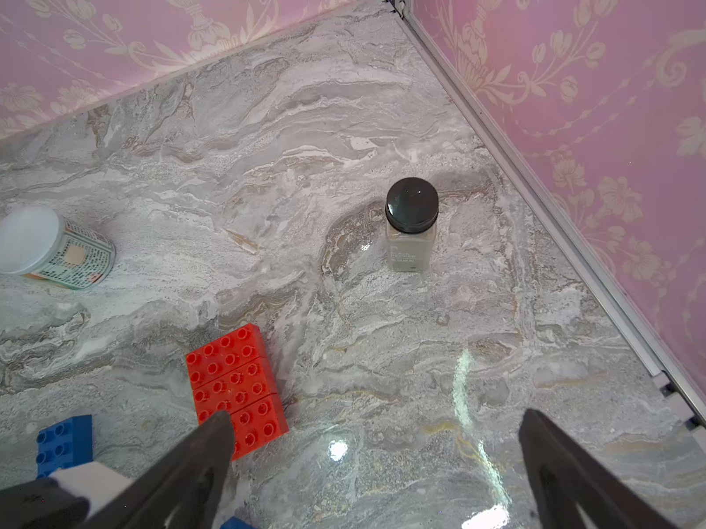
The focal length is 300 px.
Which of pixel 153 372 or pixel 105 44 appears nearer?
pixel 153 372

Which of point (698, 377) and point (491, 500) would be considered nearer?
point (491, 500)

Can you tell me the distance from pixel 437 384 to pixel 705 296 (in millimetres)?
261

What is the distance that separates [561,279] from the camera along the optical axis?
0.981ft

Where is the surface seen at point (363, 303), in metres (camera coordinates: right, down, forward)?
(0.013, 0.039, 0.320)

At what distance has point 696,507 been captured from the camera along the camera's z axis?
22.6 centimetres

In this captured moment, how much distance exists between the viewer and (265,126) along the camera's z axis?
420mm

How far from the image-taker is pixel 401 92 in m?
0.411

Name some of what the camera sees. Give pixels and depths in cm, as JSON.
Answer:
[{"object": "black-capped bottle", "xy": [410, 224], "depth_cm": 22.6}]

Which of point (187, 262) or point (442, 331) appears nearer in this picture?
point (442, 331)

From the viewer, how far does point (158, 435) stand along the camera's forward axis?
0.305 meters

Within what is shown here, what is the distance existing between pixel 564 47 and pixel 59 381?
0.620 m

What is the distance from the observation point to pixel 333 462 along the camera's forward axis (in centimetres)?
27.5

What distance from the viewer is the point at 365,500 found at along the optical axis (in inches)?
10.33

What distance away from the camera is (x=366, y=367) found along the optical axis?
298 mm

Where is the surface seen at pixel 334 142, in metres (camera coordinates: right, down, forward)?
(-0.023, -0.152, 0.396)

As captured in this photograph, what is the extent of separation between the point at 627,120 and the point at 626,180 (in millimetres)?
57

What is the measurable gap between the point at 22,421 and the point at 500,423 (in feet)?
1.543
